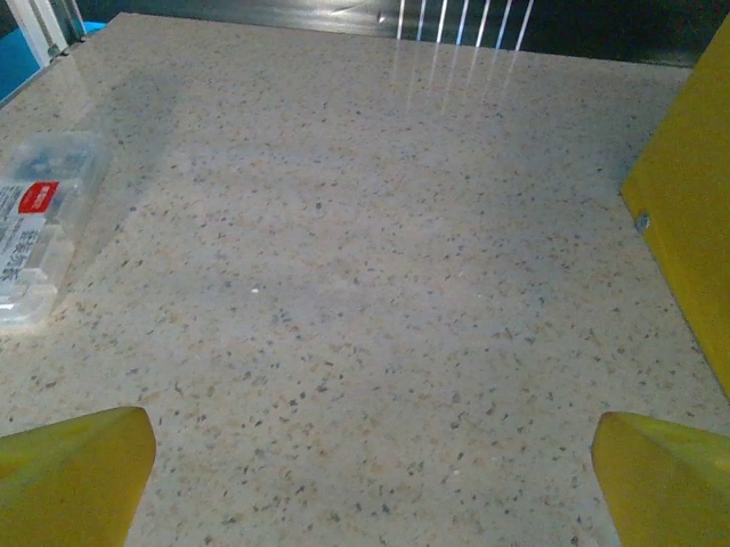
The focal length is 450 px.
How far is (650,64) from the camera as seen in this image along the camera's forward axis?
1.334 feet

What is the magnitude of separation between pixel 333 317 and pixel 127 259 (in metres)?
0.105

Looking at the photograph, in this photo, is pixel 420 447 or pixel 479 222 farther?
pixel 479 222

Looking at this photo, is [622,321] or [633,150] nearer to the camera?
[622,321]

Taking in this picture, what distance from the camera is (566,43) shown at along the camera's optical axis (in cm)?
40.2

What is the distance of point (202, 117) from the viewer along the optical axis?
0.980 feet

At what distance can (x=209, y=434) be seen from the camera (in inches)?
6.32

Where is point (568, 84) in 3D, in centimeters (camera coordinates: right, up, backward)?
(17.0, 15.7, -36.8)

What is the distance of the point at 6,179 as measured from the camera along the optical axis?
0.225 meters

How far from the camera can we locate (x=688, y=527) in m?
0.067

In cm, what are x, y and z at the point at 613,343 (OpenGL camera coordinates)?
(11.2, -3.2, -19.8)

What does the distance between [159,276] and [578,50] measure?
409 millimetres

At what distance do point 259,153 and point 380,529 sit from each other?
0.218 meters

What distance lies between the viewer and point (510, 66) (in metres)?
0.383

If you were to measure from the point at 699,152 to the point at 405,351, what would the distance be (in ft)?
0.562

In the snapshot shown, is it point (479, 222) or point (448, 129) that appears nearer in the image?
point (479, 222)

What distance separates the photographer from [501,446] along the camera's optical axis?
0.165m

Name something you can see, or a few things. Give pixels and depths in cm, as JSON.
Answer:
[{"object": "red label", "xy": [39, 197], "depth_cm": 21.3}]
